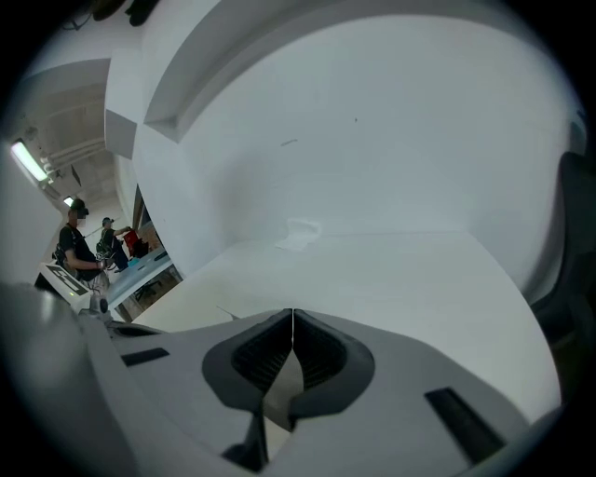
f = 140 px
Locate a scrap and estimate the distance from the camera (millimeters). Not visible? Then just say 'null'.
(300, 232), 440 mm
